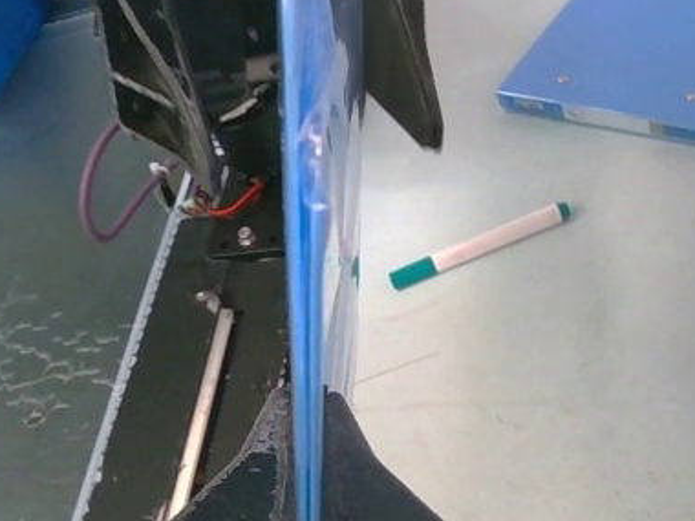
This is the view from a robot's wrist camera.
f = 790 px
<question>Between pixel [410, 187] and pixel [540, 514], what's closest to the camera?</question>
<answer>Pixel [540, 514].</answer>
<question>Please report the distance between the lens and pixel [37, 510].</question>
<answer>49.7 cm.</answer>
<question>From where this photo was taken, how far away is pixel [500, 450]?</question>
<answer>43.3 cm.</answer>
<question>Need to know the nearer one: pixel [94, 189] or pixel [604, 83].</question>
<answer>Pixel [604, 83].</answer>
